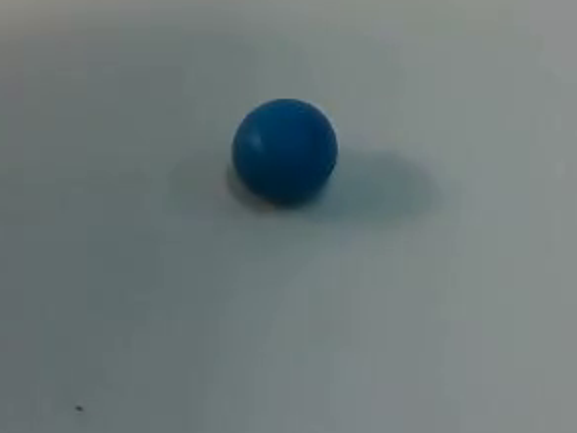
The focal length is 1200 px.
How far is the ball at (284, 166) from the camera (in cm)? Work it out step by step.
Physical span ~ 4.6 cm
Opposite edges: (284, 99), (284, 208)
Apparent span = 208 - 99 = 109 px
Distance = focal length * physical span / apparent span = 1200 * 4.6 / 109 = 50.6 cm
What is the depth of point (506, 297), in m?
0.49
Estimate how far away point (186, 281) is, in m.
0.49
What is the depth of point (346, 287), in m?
0.49
